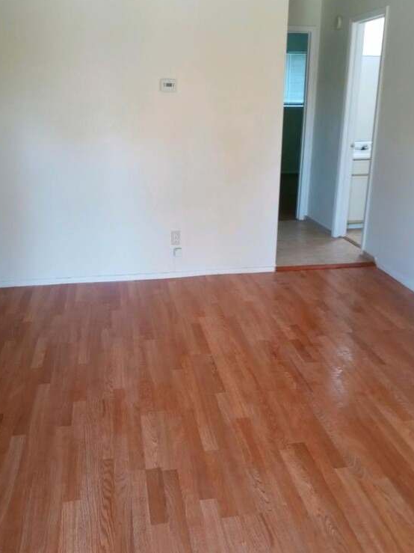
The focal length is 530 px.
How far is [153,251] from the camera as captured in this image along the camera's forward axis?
4.30 metres

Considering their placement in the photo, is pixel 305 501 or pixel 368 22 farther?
pixel 368 22

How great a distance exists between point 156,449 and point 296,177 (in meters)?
7.45

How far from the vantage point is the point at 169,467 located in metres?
2.20

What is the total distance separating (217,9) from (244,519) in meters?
3.37

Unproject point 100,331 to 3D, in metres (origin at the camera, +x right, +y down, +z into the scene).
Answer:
(-0.68, 0.35, 3.42)

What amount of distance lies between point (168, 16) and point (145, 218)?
1452mm

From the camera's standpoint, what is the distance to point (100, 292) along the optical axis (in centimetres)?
408

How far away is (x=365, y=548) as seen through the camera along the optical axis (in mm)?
1805

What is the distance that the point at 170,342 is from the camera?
10.8 feet

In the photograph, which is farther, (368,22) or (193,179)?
(368,22)

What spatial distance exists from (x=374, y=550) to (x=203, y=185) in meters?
2.98

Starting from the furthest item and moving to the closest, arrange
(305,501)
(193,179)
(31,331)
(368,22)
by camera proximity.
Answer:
(368,22)
(193,179)
(31,331)
(305,501)

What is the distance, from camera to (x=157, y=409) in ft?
8.54

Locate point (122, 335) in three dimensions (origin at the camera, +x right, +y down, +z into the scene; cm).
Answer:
(-53, 37, 337)

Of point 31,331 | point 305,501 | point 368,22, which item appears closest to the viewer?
point 305,501

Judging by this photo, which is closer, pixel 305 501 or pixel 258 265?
pixel 305 501

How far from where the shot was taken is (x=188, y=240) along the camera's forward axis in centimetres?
432

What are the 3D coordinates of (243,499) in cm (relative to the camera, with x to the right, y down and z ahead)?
(14, 85, 202)

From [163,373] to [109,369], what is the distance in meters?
0.30

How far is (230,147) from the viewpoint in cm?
415

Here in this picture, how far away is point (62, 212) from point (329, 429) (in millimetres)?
2625

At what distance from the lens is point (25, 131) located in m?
3.87
